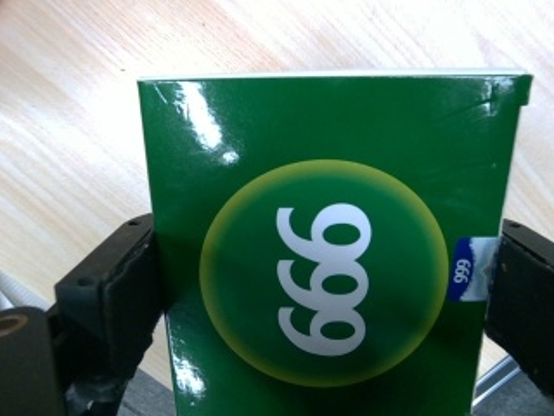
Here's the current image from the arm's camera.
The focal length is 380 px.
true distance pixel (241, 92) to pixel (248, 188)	0.017 metres
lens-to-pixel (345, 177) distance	0.069 metres
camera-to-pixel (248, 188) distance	0.071 metres
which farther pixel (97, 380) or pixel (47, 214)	Pixel (47, 214)
